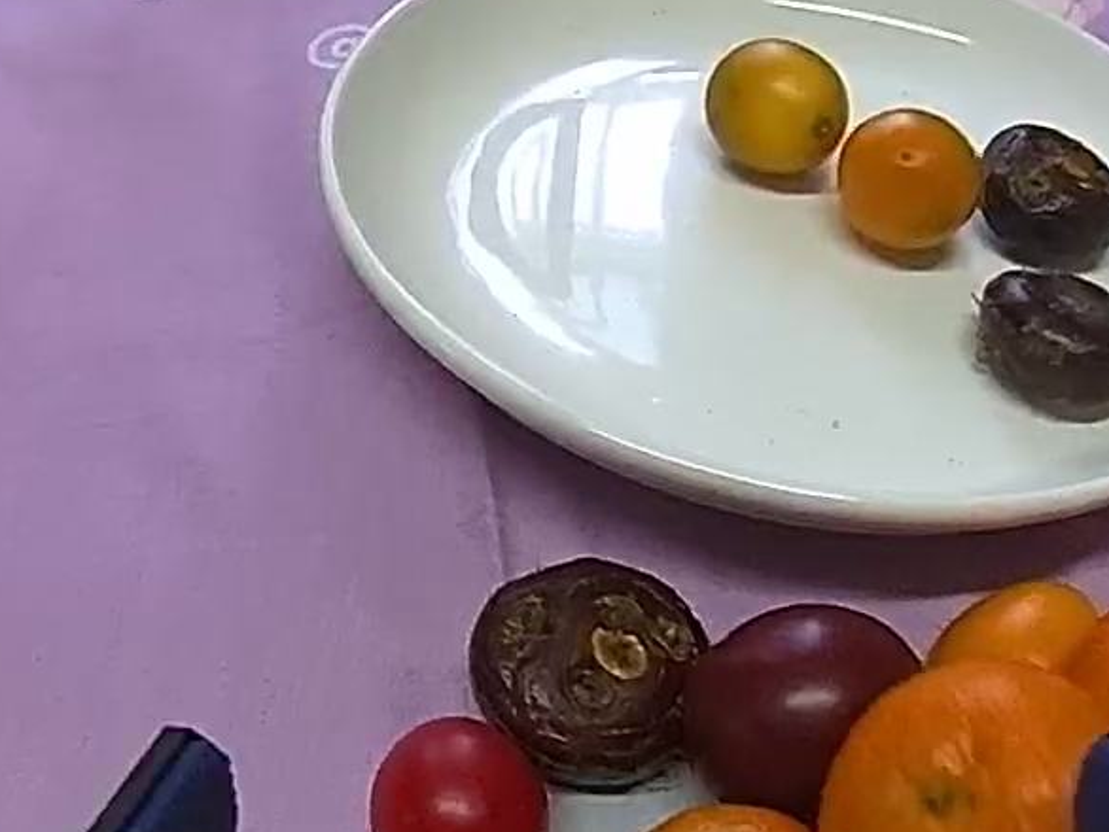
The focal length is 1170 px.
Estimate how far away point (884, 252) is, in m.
0.30
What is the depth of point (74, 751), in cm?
19.5
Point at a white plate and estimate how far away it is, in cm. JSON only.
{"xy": [536, 201], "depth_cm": 30.2}
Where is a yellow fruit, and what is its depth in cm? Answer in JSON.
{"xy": [778, 99], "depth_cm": 29.5}
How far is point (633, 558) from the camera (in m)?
0.23
